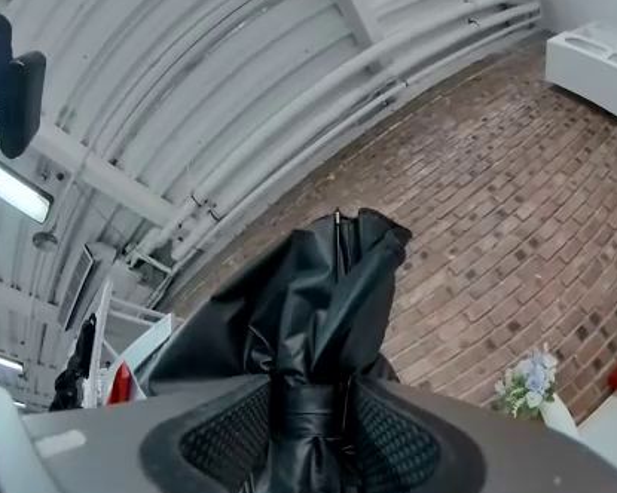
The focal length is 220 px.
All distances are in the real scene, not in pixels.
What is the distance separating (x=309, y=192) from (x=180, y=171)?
3.350ft

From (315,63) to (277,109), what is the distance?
445 millimetres

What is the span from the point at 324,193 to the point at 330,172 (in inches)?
6.98

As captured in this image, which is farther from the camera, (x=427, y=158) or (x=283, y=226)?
(x=283, y=226)

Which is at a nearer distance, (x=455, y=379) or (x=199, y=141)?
(x=455, y=379)

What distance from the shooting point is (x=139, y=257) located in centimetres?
152.7

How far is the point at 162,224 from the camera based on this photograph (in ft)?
5.282

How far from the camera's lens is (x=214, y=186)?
4.440 ft

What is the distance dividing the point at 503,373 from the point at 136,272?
2.364 metres

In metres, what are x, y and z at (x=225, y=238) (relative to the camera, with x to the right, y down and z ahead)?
(-0.660, -0.071, 1.727)

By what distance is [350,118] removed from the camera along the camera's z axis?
1.353 m

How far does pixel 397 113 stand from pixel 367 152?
41.1cm

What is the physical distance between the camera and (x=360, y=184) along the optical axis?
4.163 ft

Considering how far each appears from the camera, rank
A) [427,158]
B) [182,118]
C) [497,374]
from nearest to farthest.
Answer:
[497,374]
[427,158]
[182,118]

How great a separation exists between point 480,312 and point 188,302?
1.951 meters

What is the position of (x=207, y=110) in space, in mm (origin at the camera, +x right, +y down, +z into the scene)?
(-703, -962, 1393)

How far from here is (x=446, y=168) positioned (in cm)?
100.2

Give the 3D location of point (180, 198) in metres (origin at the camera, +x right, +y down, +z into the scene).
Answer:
(-1.042, -0.409, 1.697)

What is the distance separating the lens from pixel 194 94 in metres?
1.291

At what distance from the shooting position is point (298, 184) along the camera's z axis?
160.0 centimetres

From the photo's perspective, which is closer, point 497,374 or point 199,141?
point 497,374

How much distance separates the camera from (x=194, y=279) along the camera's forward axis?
181.0cm

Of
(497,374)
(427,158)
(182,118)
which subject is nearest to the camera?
(497,374)
